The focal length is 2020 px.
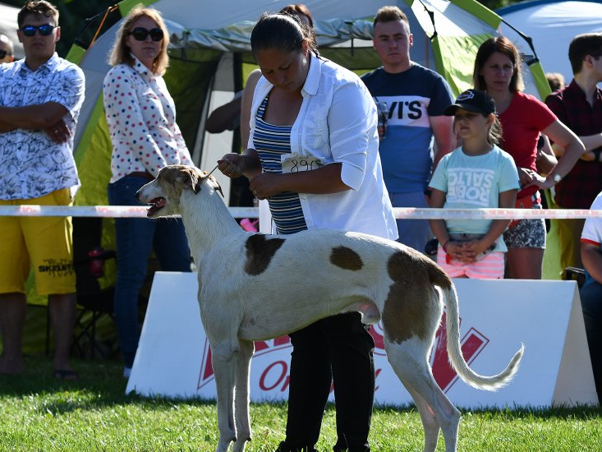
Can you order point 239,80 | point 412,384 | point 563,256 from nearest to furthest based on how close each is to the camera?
point 412,384 < point 563,256 < point 239,80

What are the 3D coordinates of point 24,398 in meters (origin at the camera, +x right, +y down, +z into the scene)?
(-1.67, 1.04, 12.20)

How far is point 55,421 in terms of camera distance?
10806 millimetres

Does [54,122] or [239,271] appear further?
[54,122]

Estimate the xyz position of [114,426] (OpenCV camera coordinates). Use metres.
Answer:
(-0.97, 1.04, 10.50)

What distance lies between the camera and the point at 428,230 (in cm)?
1394

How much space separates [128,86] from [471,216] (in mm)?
2631

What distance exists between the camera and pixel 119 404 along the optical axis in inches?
464

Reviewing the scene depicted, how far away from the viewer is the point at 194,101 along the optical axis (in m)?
20.3

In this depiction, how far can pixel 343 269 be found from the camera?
803 cm

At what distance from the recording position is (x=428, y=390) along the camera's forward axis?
26.1 feet

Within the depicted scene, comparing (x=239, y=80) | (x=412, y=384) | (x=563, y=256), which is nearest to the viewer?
(x=412, y=384)

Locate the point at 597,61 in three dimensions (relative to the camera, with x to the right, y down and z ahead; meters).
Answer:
(2.22, -1.23, 15.13)

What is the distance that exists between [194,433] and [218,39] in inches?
271

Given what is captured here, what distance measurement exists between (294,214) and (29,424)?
2.71 m

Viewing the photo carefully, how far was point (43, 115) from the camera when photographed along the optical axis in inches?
531

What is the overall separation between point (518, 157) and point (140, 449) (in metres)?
5.22

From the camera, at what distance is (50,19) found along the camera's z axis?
13919mm

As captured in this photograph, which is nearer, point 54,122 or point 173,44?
point 54,122

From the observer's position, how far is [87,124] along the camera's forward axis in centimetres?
1680

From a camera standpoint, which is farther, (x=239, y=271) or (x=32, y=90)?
(x=32, y=90)

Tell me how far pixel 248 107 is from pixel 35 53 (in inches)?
71.7

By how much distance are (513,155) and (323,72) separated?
564 cm
